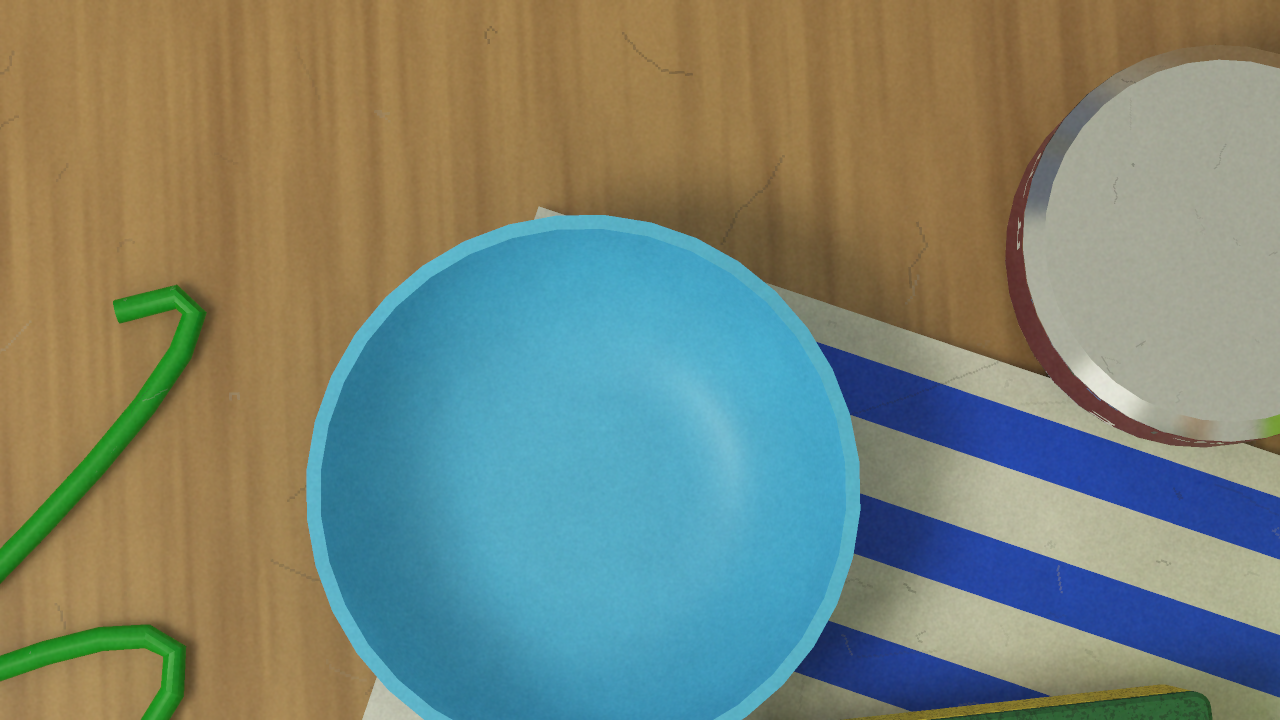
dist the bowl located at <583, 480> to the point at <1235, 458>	146 mm
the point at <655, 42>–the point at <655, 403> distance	83 mm
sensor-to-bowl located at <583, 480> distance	577 mm
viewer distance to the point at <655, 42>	591 mm
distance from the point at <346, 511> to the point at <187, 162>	92 mm
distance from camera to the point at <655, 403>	578 mm
